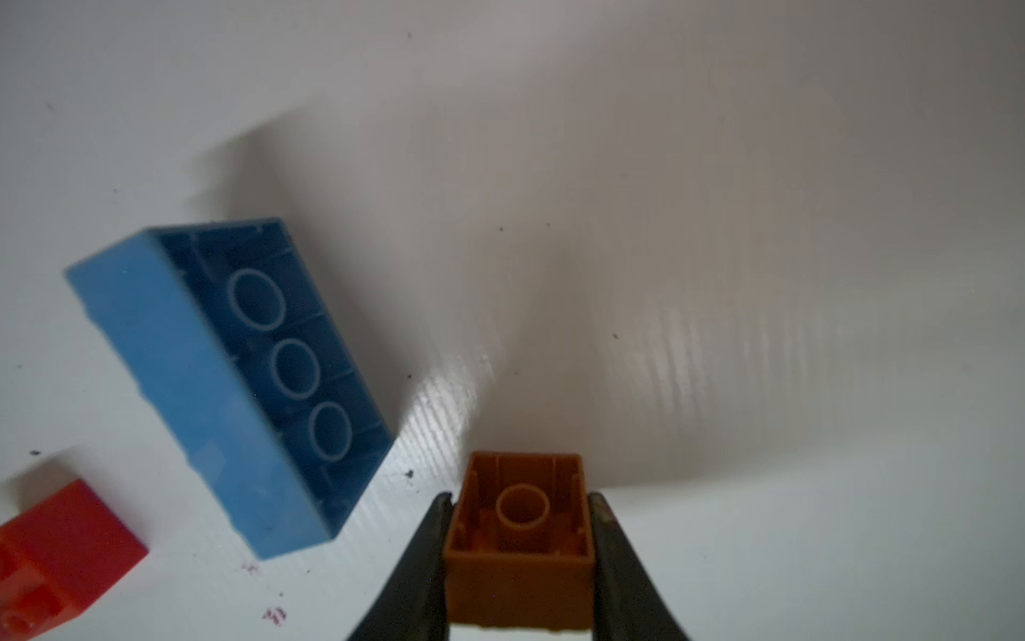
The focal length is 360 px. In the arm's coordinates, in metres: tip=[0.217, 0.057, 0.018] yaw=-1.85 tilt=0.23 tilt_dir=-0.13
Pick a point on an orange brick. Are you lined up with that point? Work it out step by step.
Orange brick: pixel (519, 567)
Where the gripper would land: (520, 520)
Offset right in the picture ~ 0.001 m
Offset up in the picture ~ 0.009 m (measured parallel to the ground, though from here the point appears below the landing spot)
Picture right, in the arm's axes = (cos(yaw), sin(yaw)) = (cos(-1.85), sin(-1.85)) = (-0.276, -0.961)
Picture up, in the arm's axes = (-sin(yaw), cos(yaw)) = (0.961, -0.276)
Move = offset right * picture right + offset up * picture up = 0.001 * (-0.276, -0.961) + 0.009 * (0.961, -0.276) = (0.008, -0.003) m
Goal = tip + move = (0.217, 0.057) + (0.008, -0.003) = (0.225, 0.054) m
Length of the move = sqrt(0.008**2 + (-0.003)**2) = 0.009 m
Lined up (within 0.02 m)? 0.009 < 0.02, so yes
